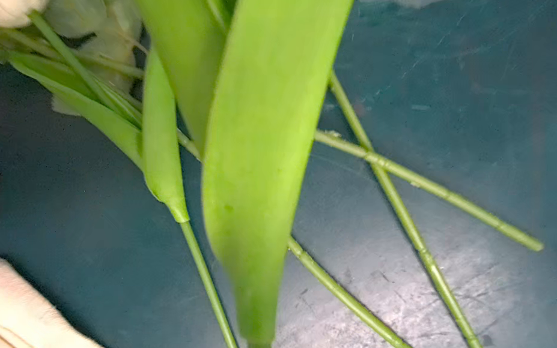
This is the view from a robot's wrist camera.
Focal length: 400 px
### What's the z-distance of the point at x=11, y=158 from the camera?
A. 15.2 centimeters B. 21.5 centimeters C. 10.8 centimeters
B.

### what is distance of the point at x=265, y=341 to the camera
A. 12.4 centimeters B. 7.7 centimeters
B.

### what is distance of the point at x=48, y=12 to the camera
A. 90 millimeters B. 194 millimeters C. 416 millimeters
B.

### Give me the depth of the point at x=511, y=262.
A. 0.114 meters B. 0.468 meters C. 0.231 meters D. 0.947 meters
C.

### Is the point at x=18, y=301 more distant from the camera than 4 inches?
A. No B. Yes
B.

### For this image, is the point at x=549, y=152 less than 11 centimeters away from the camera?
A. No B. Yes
A.

